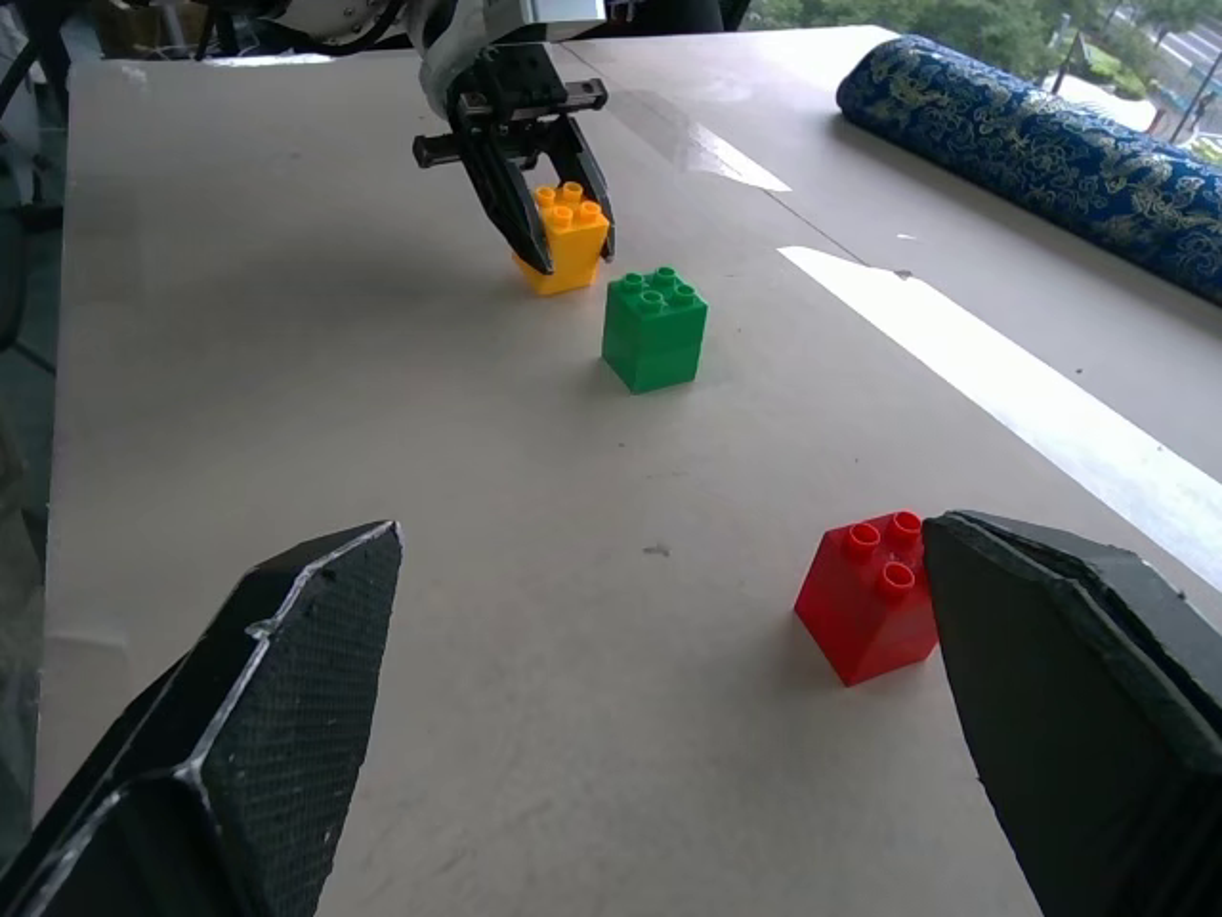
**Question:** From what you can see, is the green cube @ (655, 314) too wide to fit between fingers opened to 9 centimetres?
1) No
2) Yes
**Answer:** 1

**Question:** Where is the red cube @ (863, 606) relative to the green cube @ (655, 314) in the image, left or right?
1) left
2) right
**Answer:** 2

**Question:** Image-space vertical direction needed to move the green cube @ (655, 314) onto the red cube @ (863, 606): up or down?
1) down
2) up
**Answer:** 1

